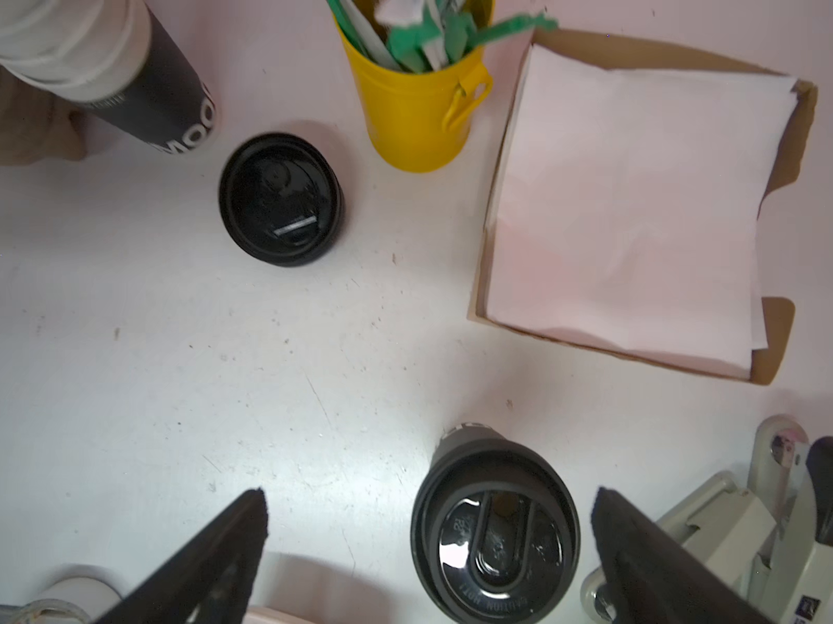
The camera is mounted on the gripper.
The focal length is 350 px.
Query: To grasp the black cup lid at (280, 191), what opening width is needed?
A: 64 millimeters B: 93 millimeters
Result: B: 93 millimeters
